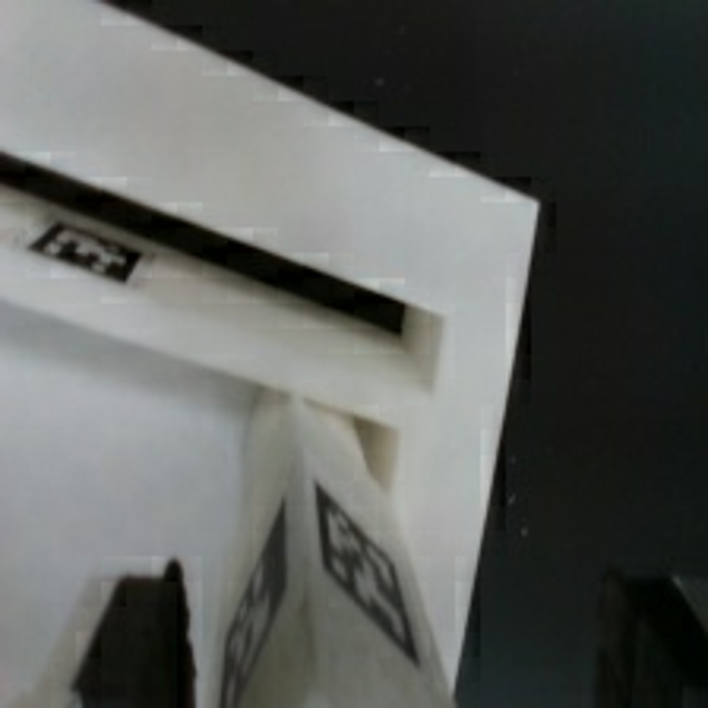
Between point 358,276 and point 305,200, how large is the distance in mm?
16

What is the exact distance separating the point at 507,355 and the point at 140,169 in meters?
0.09

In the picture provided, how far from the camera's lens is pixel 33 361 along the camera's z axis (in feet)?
0.43

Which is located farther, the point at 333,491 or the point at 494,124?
the point at 494,124

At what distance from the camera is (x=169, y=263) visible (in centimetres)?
12.8

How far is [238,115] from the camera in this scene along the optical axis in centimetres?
10.6

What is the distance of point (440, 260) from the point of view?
120mm

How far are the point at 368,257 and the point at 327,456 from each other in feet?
0.09

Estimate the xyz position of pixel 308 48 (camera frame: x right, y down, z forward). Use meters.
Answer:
(-0.014, -0.045, 0.134)

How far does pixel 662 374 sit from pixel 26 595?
0.20 m

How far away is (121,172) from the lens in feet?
0.34

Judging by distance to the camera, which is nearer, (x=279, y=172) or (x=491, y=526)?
(x=279, y=172)

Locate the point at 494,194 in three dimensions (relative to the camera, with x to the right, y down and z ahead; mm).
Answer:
(33, -21, 120)

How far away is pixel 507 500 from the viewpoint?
0.17 meters

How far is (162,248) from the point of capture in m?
0.13

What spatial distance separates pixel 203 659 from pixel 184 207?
0.08 m

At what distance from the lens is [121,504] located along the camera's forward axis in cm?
14.0

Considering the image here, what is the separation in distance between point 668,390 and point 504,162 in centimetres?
7.9

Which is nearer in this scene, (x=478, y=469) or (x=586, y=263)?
(x=478, y=469)

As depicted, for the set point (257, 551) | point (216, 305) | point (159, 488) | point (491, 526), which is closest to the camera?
point (257, 551)

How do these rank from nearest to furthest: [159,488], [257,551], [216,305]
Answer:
[257,551]
[216,305]
[159,488]

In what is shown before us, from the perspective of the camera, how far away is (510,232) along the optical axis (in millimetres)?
122

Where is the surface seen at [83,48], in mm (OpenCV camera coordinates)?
(-54, -33, 99)
